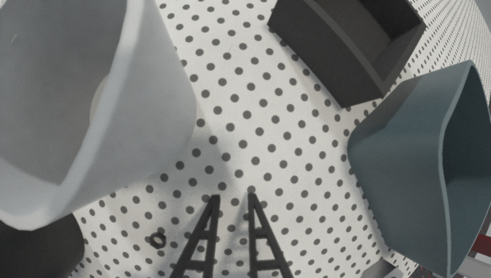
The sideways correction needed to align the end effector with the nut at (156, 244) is 4.9 centimeters to the left.
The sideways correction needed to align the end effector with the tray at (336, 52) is 5.4 centimeters to the right.
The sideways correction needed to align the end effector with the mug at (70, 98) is 8.7 centimeters to the left.
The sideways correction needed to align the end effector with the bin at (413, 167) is 8.3 centimeters to the right.
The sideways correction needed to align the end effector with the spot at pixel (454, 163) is 21.3 centimeters to the right.
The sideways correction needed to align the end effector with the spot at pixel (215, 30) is 1.2 centimeters to the left.
